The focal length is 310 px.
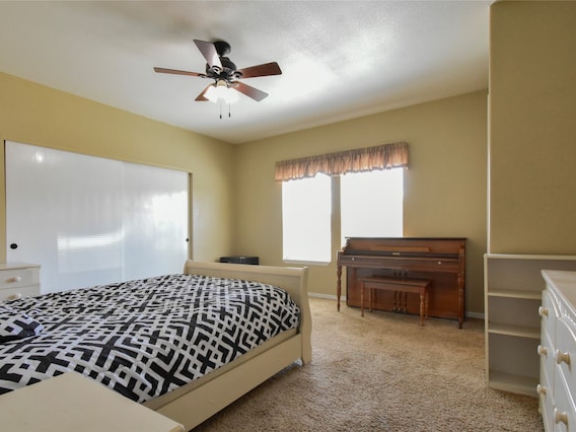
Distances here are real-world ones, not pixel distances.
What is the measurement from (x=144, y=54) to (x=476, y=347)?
3.79 meters

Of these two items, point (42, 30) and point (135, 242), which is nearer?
point (42, 30)

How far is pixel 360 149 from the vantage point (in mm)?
4235

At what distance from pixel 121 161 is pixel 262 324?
3.00 metres

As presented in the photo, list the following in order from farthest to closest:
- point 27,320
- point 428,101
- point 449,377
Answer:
point 428,101, point 449,377, point 27,320

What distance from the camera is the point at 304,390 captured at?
6.55 ft

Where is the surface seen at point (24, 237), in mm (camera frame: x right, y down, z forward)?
(-2601, 216, 3005)

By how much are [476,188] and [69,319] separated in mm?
3872

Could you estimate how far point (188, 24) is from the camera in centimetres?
226

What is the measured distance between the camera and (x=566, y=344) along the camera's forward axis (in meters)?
1.05

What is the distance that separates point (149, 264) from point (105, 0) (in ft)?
9.95

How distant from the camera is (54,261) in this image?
3198 mm

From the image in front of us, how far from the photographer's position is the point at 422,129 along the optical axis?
3866 mm

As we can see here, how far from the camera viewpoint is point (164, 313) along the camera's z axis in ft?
5.57

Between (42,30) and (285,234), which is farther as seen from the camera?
(285,234)

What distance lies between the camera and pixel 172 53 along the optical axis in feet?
8.64

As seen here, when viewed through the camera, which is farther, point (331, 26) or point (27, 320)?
point (331, 26)

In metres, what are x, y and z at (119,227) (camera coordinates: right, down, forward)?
(-2.09, 0.14, 3.79)

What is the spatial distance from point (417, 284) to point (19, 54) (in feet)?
13.9

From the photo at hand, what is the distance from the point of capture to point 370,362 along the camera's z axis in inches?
95.1

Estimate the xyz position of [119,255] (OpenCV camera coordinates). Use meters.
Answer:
(-2.08, 0.48, 3.78)

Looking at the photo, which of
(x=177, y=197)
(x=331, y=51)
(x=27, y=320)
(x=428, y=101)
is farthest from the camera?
(x=177, y=197)

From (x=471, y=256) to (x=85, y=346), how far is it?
3.73 m
